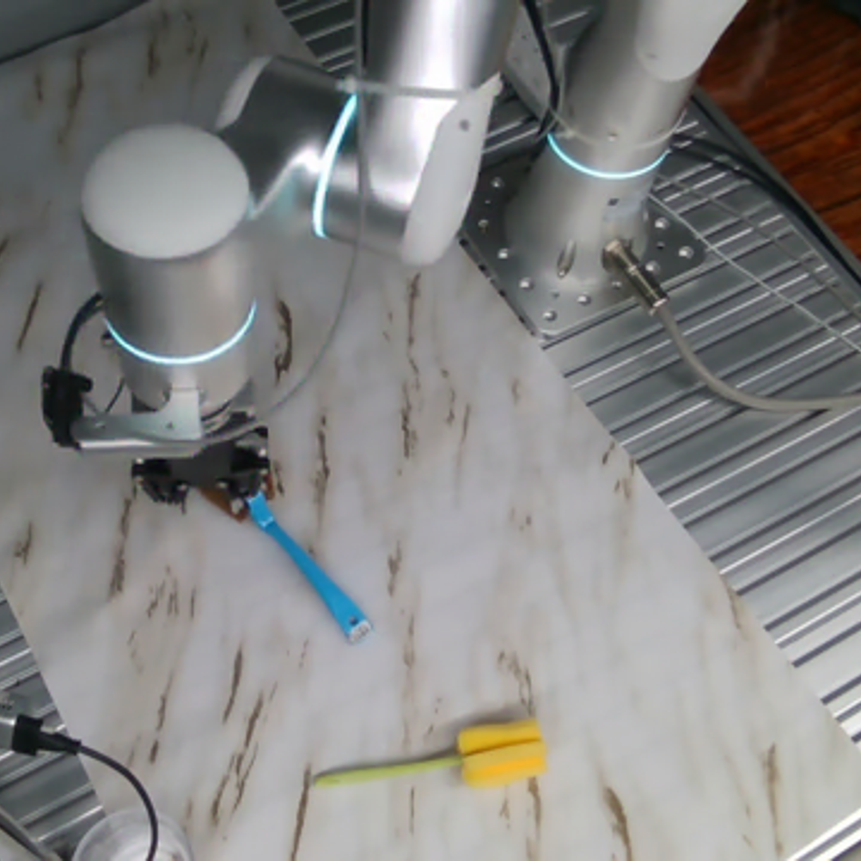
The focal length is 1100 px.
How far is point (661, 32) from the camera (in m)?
0.908
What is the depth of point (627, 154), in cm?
105.4
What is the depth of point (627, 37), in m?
0.940
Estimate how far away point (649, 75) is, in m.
0.964
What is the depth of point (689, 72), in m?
0.979
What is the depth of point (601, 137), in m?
1.042
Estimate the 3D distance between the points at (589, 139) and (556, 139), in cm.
4.7
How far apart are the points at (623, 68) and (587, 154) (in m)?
0.112
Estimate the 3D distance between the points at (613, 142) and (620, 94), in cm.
5.9
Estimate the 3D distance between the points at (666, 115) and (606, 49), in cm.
9.5
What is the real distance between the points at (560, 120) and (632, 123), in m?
0.078
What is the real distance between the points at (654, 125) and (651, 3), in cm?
15.8
